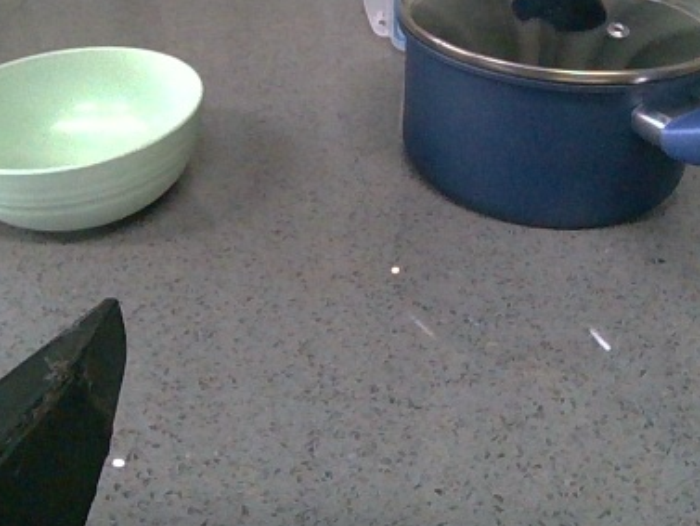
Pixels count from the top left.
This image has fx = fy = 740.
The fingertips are 15.8 cm off the table.
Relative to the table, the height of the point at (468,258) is 0.0 cm.
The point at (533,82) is 8.4 cm above the table.
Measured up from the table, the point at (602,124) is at 6.6 cm.
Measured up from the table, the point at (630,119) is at 6.8 cm.
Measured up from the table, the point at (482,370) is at 0.0 cm.
